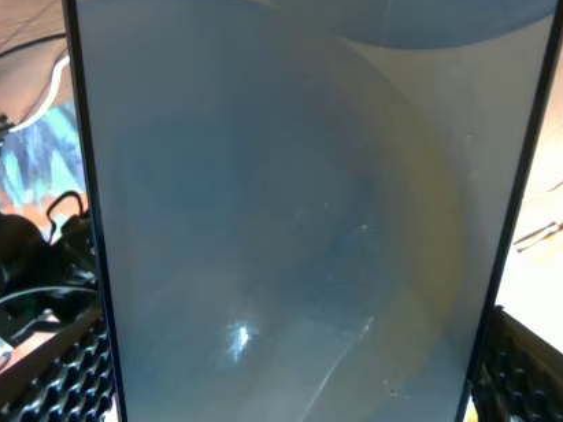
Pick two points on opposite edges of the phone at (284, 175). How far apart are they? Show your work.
Real span ≈ 7.3 cm
Edges: (86, 175), (525, 175)
Span in pixels = 525 - 86 = 439 px
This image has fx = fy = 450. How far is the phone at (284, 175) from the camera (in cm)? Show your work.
Distance = focal length * real span / span in pixels = 450 * 7.3 / 439 = 7.5 cm
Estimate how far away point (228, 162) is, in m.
0.07
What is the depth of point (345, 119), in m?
0.07
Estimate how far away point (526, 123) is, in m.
0.07
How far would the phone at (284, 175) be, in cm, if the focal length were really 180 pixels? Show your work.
Distance = focal length * real span / span in pixels = 180 * 7.3 / 439 = 3.0 cm
